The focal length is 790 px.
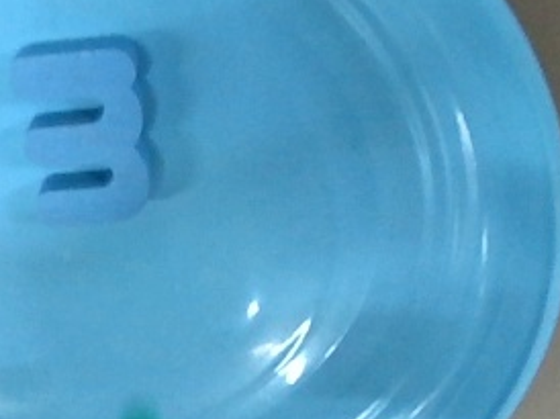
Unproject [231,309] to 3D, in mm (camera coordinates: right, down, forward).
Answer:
(-11, 23, 179)

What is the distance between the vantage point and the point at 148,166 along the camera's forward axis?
0.157 metres

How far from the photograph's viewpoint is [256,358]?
18.6 centimetres

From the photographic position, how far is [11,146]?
0.153m

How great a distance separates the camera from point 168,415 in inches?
7.56

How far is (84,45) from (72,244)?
0.148 ft

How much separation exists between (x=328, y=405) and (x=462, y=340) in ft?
0.121

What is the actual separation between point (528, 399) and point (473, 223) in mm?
73

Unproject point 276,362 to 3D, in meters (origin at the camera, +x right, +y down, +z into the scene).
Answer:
(-0.001, 0.036, 0.187)

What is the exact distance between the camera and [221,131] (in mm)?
157

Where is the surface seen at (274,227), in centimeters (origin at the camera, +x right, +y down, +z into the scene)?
(-0.2, 0.4, 16.9)

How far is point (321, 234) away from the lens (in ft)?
0.558

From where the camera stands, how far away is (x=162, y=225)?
0.545 ft

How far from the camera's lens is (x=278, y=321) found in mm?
182

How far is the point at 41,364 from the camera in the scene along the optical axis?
0.597 feet

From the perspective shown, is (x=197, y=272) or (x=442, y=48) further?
(x=197, y=272)

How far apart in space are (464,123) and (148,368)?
90 mm

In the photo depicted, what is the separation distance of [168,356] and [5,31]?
0.274 feet

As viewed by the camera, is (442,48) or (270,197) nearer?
(442,48)

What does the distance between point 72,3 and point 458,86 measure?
0.230ft
